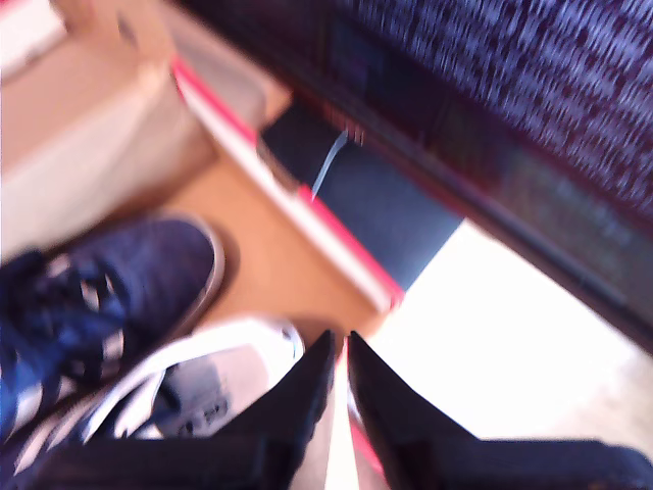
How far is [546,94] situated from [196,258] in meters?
0.238

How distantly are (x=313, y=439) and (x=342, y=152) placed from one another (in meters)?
0.319

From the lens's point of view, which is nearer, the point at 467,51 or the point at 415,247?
the point at 467,51

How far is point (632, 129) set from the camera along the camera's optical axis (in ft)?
0.552

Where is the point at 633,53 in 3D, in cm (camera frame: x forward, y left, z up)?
(14.9, -9.6, 6.1)

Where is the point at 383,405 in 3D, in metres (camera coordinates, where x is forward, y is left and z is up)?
(0.088, -0.010, -0.031)

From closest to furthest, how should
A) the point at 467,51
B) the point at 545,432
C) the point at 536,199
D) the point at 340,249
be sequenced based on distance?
the point at 467,51 → the point at 536,199 → the point at 340,249 → the point at 545,432

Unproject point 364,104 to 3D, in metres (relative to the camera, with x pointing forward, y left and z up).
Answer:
(0.260, -0.018, 0.079)

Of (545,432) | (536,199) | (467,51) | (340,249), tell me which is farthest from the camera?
(545,432)

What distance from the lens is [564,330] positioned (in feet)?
1.181

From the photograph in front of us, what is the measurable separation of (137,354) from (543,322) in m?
0.296

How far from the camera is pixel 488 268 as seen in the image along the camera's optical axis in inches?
14.73

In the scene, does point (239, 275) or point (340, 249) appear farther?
point (239, 275)

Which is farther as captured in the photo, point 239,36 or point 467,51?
point 239,36

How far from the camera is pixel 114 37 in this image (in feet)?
1.204

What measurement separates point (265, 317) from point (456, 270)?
156 mm

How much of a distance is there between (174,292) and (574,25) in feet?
0.870

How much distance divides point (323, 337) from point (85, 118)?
0.791 feet

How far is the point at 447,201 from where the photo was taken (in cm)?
27.0

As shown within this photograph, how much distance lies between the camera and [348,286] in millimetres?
348

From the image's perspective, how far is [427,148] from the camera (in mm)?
252

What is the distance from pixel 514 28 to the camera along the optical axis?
0.170 meters

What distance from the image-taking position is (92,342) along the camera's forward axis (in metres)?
0.282
